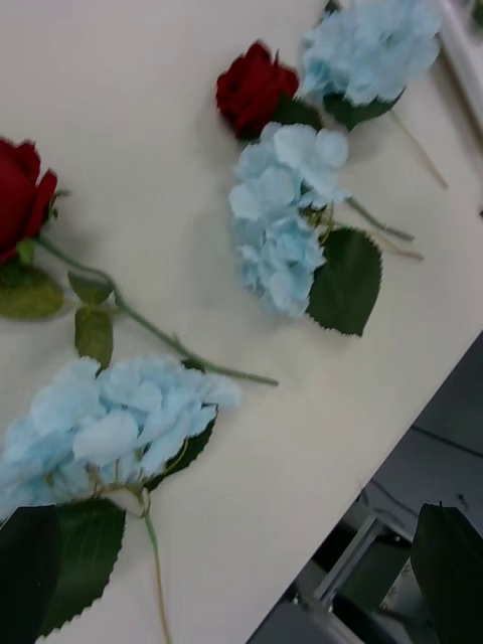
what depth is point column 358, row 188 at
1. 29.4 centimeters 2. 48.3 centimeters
2. 48.3 centimeters
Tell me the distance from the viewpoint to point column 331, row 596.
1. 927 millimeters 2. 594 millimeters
2. 594 millimeters
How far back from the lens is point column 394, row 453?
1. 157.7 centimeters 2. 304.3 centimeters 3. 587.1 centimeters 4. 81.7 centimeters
1. 157.7 centimeters
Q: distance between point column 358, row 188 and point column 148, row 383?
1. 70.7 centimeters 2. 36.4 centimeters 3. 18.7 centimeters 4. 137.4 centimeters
2. 36.4 centimeters
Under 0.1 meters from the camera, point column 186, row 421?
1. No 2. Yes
1. No
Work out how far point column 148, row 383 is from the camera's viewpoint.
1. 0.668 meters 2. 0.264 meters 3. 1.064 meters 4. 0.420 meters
2. 0.264 meters
